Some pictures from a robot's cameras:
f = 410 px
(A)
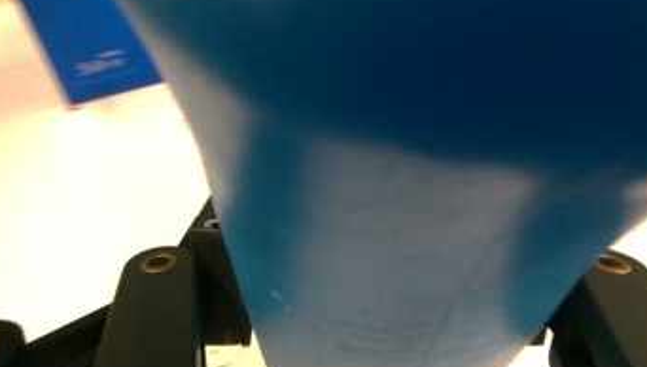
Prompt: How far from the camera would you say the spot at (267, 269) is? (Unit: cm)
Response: 6.3 cm

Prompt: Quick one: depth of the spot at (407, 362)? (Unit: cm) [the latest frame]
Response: 7.2 cm

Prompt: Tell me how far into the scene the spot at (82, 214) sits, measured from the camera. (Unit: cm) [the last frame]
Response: 26.6 cm

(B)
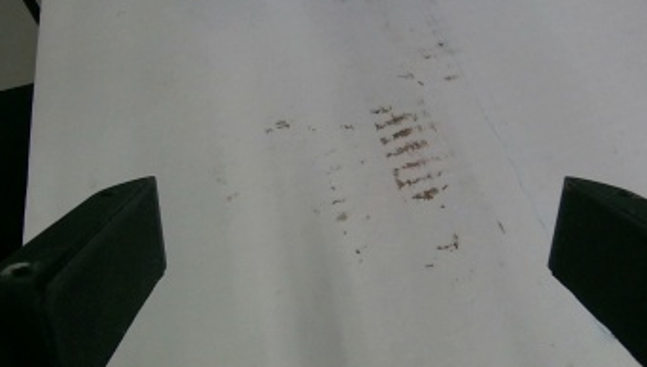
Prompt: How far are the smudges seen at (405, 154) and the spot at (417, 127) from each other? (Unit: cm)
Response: 2.2 cm

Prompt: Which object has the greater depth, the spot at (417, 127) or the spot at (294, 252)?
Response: the spot at (417, 127)

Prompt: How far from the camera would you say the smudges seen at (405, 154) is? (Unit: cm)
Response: 26.7 cm

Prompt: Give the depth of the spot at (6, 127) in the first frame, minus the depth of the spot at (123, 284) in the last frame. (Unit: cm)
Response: 24.0 cm

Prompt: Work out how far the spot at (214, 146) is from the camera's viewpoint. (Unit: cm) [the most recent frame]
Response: 26.5 cm

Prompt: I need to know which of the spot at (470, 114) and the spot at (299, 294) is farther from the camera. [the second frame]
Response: the spot at (470, 114)

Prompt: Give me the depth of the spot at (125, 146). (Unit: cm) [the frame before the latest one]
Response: 30.8 cm

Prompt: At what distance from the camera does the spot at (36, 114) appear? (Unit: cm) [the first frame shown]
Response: 32.8 cm

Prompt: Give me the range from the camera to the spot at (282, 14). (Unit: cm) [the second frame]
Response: 31.4 cm

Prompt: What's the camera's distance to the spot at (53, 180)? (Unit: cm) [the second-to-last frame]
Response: 28.4 cm

